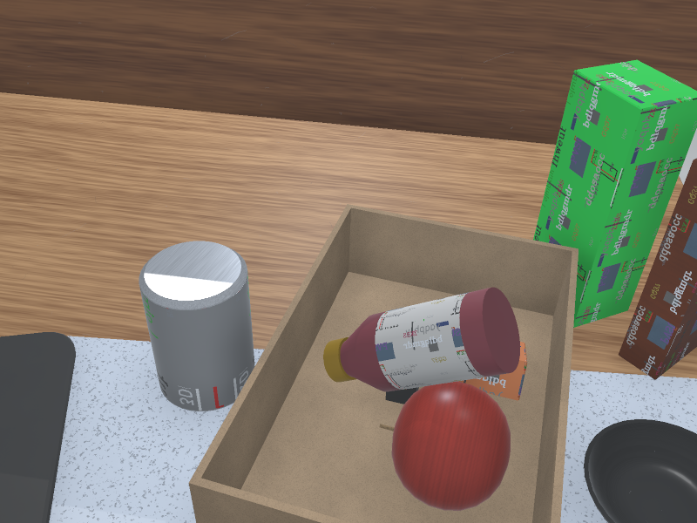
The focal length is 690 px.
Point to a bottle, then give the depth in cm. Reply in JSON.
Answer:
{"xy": [429, 343], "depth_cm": 41.7}

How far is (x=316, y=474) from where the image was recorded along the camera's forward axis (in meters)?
0.47

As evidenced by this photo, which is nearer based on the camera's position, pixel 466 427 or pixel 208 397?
pixel 466 427

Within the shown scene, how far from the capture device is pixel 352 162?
0.82 m

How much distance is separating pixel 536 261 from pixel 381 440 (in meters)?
0.20

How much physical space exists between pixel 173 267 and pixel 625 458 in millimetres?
345

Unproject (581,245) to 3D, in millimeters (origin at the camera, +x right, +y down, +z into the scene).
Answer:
(192, -13, 566)

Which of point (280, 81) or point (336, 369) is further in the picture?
point (280, 81)

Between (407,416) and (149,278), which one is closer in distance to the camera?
(407,416)

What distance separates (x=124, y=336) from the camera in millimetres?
578

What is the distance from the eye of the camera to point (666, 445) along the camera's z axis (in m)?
0.49

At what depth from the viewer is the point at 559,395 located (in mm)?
446

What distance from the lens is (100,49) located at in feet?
2.93

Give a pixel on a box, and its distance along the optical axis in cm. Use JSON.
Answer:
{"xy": [615, 177], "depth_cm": 51.3}

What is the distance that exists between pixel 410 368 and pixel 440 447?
0.05 metres

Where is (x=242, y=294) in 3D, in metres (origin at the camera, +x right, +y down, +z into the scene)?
(-0.073, 0.022, 0.472)

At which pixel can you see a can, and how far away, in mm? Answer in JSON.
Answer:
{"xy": [199, 323], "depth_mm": 457}

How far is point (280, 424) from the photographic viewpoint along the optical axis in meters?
0.51

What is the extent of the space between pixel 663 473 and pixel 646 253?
0.616 ft

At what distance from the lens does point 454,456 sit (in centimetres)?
40.6
